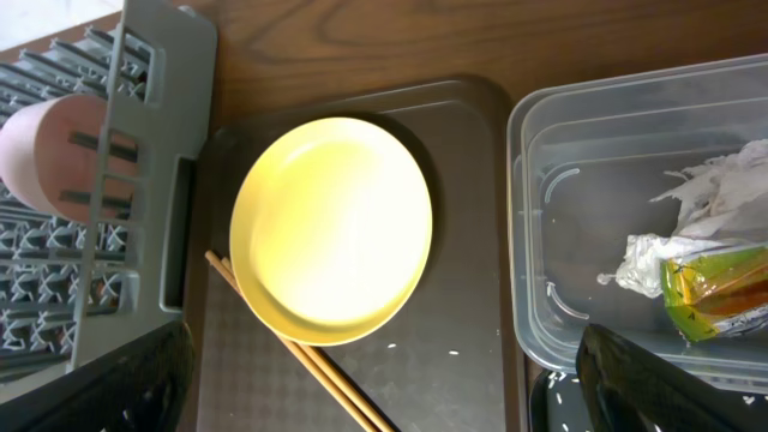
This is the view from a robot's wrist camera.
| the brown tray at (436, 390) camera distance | 28.0 cm |
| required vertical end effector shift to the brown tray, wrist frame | down 16.1 cm |
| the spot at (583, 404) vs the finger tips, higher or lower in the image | lower |
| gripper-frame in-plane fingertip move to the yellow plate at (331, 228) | left 4.3 cm / down 7.8 cm |
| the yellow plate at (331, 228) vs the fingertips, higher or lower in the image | higher |
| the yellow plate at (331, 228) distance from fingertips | 24.2 cm |
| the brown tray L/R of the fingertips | right |
